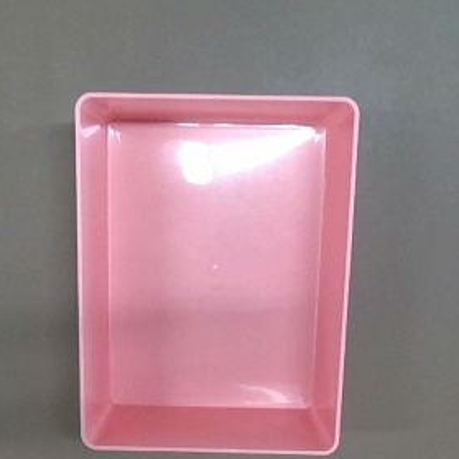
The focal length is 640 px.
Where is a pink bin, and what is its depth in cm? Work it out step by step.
Location: (217, 198)
Edge pixels: (211, 450), (217, 96)
Size in pixels = sqrt((217 - 211)^2 + (450 - 96)^2) = 354 px
Real size ≈ 32.5 cm
Depth = focal length * real size / size in pixels = 640 * 32.5 / 354 = 58.8 cm
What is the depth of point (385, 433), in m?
0.69
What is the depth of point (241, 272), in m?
0.66
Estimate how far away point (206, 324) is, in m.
0.67
